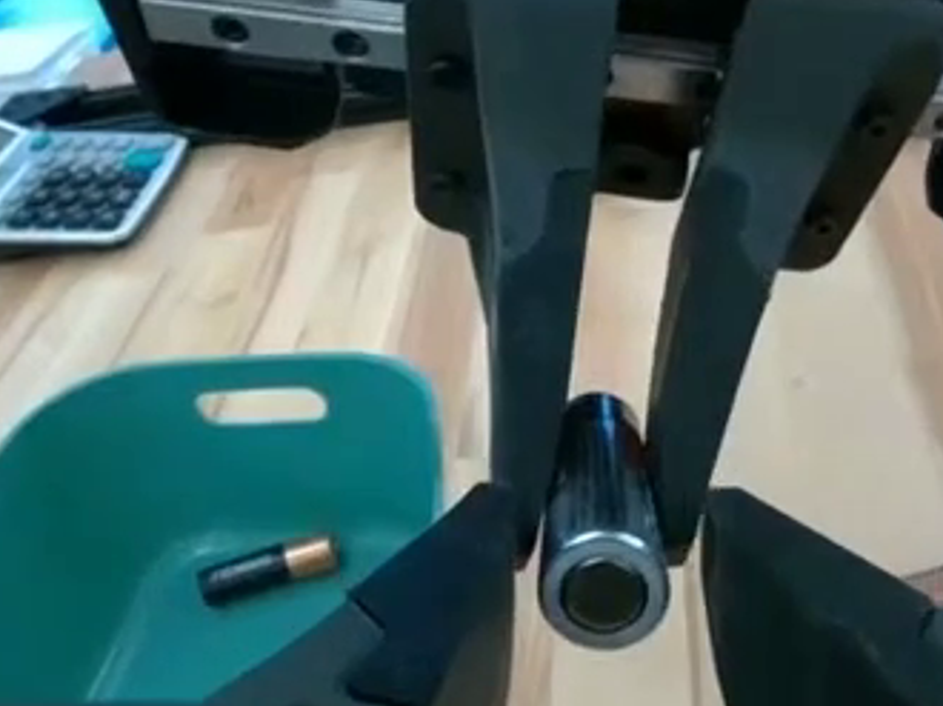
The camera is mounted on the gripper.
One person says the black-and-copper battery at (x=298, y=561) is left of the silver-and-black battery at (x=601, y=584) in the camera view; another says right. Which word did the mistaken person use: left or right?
right
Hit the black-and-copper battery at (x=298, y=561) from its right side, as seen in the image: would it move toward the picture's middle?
no
